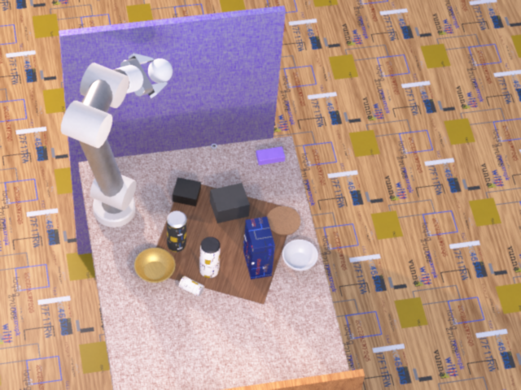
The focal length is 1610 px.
So how far away from us is pixel column 225, row 387 in this picture? Measure in metres.
Answer:
4.19
So how far away from us is the ball at column 159, row 71 in this picture? Measure in metres.
Answer:
4.35
So how far away from us is the block at column 270, row 155 in this picture? Measure in metres.
Answer:
4.59
So how far away from us is the bowl at column 155, row 265 in this picture? Measure in metres.
Answer:
4.38
